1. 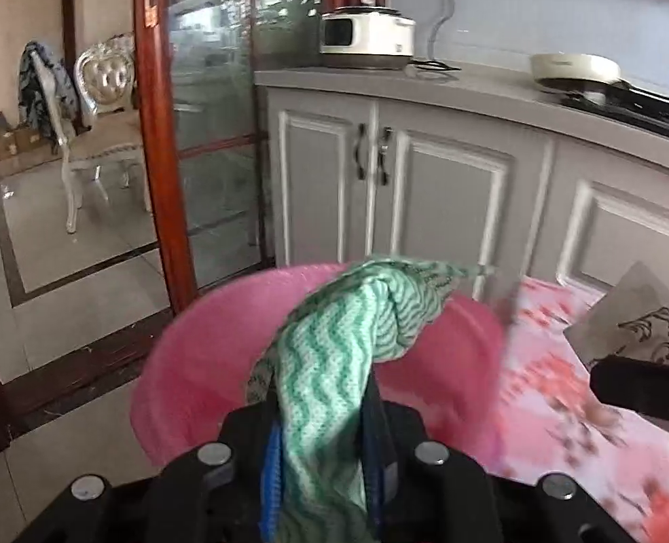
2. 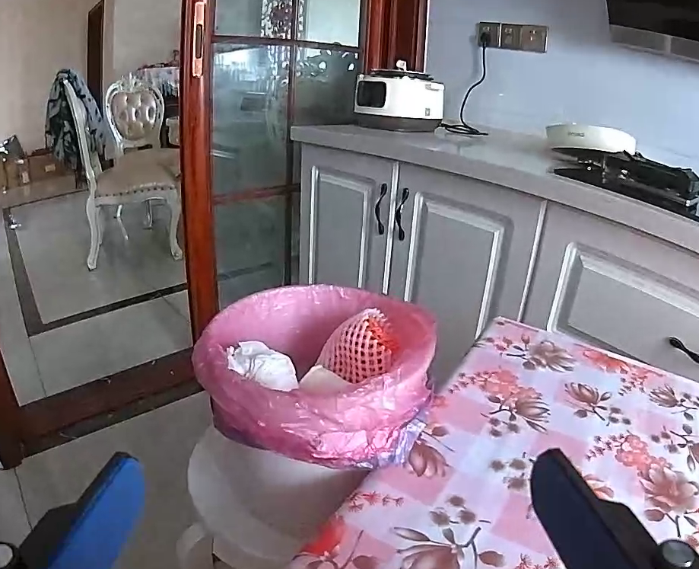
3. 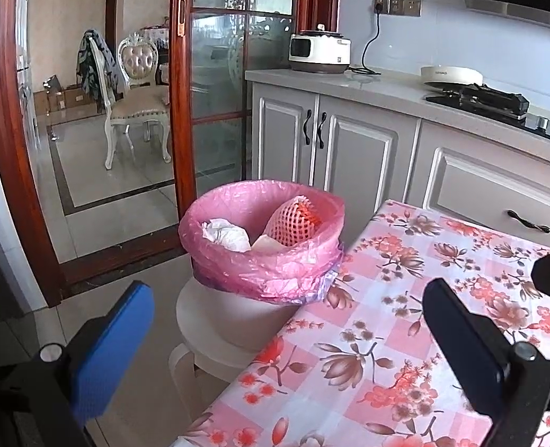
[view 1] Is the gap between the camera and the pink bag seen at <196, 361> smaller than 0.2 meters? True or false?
false
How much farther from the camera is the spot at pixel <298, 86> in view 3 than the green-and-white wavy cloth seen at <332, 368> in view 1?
0.967 meters
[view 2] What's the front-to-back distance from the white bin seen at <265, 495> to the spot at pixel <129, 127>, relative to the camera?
2.636 meters
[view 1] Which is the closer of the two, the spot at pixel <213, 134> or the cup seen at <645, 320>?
the cup seen at <645, 320>
